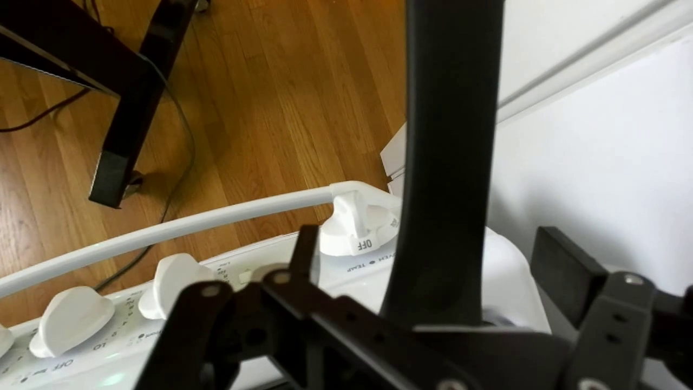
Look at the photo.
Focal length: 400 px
Find which of the handle at <449, 162> and the point at <99, 326> lies farther from the camera. Return JSON.

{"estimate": "point at <99, 326>"}

Find which of the point at <407, 21> and the point at <554, 73> lies farther from the camera. Return JSON.

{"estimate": "point at <554, 73>"}

Find which of the point at <364, 258> and the point at <389, 39> lies farther from the camera. Return JSON.

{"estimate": "point at <389, 39>"}

Find which of the point at <655, 141> and the point at <444, 317> lies farther from the camera. Return JSON.

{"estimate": "point at <655, 141>"}

what is distance between the point at <444, 317> and the point at <655, 141>
(Unit: inches) No need to be exact. Return JSON.

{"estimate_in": 7}

